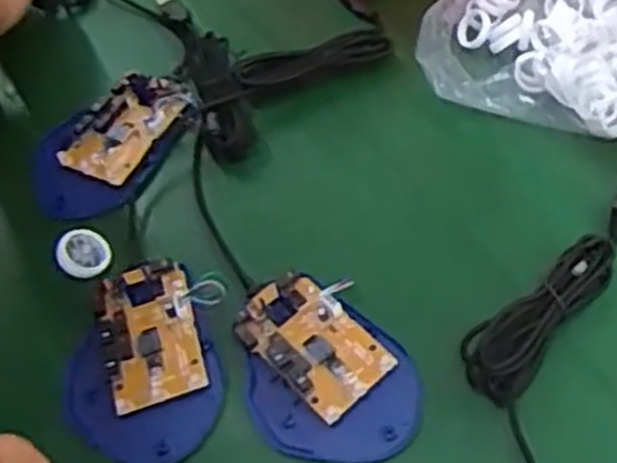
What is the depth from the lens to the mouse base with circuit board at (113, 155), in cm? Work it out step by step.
Edges: (39, 205), (191, 93)
Physical size across the line of sight ≈ 11.3 cm
Size in the image = √((191 − 39)² + (205 − 93)²) = 189 px
Focal length ≈ 860 px
Depth = focal length × physical size ÷ size in the image = 860 × 11.3 ÷ 189 = 51.4 cm
